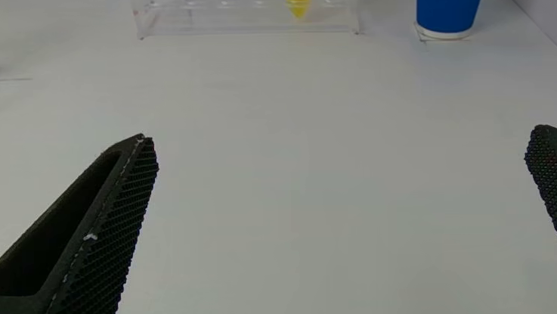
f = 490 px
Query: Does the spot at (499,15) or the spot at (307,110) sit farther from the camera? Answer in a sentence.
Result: I think the spot at (499,15).
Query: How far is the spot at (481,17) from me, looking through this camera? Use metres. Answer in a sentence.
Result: I'd estimate 0.539 m.
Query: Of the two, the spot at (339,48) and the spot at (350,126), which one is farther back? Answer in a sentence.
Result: The spot at (339,48) is the farther one.
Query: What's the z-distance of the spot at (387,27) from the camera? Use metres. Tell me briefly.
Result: 0.526 m, roughly.
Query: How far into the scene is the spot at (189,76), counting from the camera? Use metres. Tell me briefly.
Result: Close to 0.460 m.
